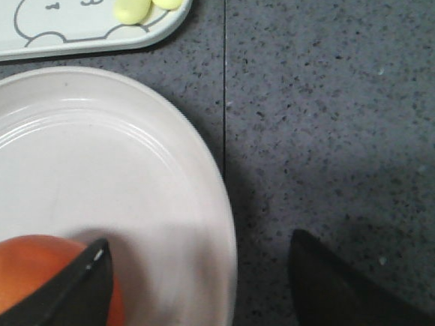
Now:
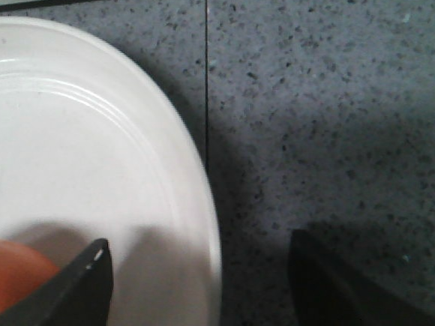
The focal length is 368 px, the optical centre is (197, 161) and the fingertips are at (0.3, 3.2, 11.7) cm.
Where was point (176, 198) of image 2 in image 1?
[200, 208]
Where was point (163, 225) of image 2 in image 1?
[189, 231]
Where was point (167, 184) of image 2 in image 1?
[193, 198]
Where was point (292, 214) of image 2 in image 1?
[292, 224]
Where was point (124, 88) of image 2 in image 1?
[162, 122]
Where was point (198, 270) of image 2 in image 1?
[218, 265]
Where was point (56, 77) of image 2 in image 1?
[105, 113]
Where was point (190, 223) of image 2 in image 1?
[211, 229]
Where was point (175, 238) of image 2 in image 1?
[198, 241]
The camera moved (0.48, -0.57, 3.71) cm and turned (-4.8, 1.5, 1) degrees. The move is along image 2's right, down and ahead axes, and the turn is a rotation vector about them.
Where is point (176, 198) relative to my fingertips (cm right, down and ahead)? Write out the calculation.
Match in image 1: (200, 208)
Lens distortion: small
With the camera's turn undone = (200, 208) rotated by (4.8, -1.5, -1) degrees = (191, 177)
Disparity in y = 177 - 198 = -21 px
Pixels from centre = 177 - 161 = 16 px
Depth = (focal length × move down - pixels from centre × move ahead) / disparity = (368 × (-0.57) - 16 × 3.71) / (-21) = (-209.76 - 59.36) / (-21) = -269.12 / (-21) = 12.8 cm
Right of the camera = (x - centre x) × depth / focal length = (176 - 197) × 12.8 / 368 = -0.7 cm
Down from the camera = (y - centre y) × depth / focal length = (198 - 161) × 12.8 / 368 = 1.3 cm
From the fingertips = (right, down, depth) - fingertips = (-0.7, 1.3, 12.8) - (0.3, 3.2, 11.7) = (-1.0, -1.9, 1.1) cm
Would the fingertips close on that exact spot? no
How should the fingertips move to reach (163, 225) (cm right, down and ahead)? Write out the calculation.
Match in image 1: (189, 231)
Lens distortion: small
With the camera's turn undone = (189, 231) rotated by (4.8, -1.5, -1) degrees = (180, 200)
Disparity in y = 200 - 225 = -25 px
Pixels from centre = 200 - 161 = 39 px
Depth = (focal length × move down - pixels from centre × move ahead) / disparity = (368 × (-0.57) - 39 × 3.71) / (-25) = (-209.76 - 144.69) / (-25) = -354.45 / (-25) = 14.2 cm
Right of the camera = (x - centre x) × depth / focal length = (163 - 197) × 14.2 / 368 = -1.3 cm
Down from the camera = (y - centre y) × depth / focal length = (225 - 161) × 14.2 / 368 = 2.5 cm
From the fingertips = (right, down, depth) - fingertips = (-1.3, 2.5, 14.2) - (0.3, 3.2, 11.7) = (-1.6, -0.7, 2.5) cm
Would the fingertips close on that exact spot? no
